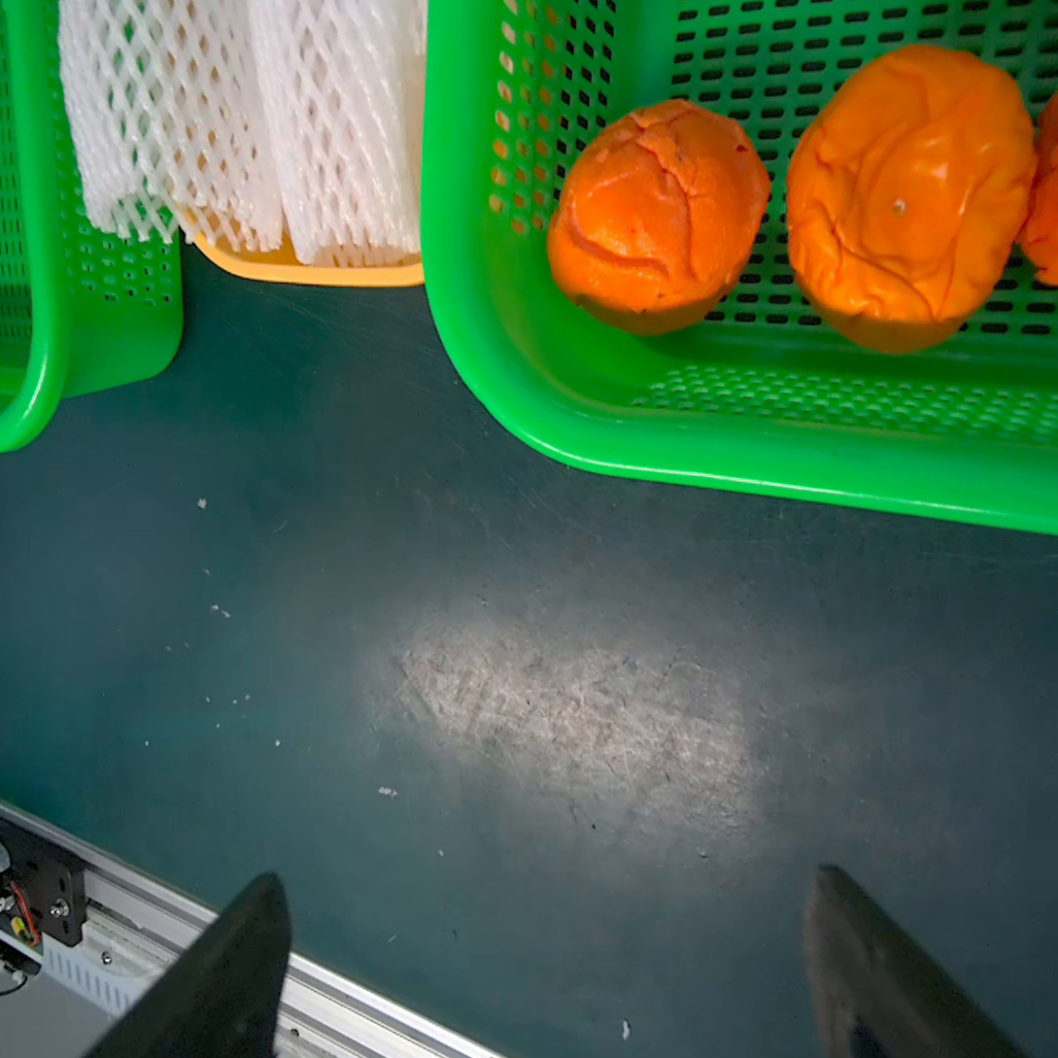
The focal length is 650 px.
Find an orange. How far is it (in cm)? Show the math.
Position in the image: (657, 221)
Opposite edges: (566, 178), (750, 255)
Apparent span = sqrt((750 - 566)**2 + (255 - 178)**2) = 199 px
True span ~ 6.2 cm
Distance from the camera = focal length * true span / apparent span = 650 * 6.2 / 199 = 20.3 cm
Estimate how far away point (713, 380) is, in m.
0.229
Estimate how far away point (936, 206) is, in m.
0.180
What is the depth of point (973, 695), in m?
0.248
